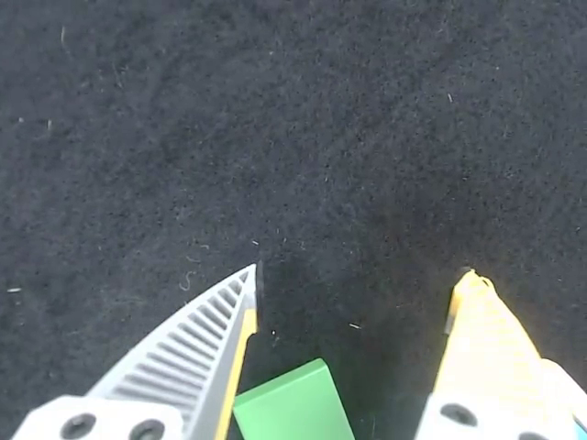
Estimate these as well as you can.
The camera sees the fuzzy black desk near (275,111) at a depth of 14.9cm.
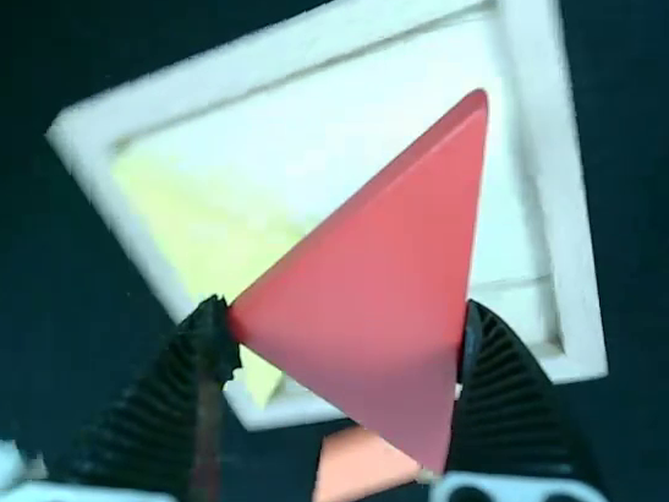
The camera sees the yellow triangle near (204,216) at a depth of 16.1cm.
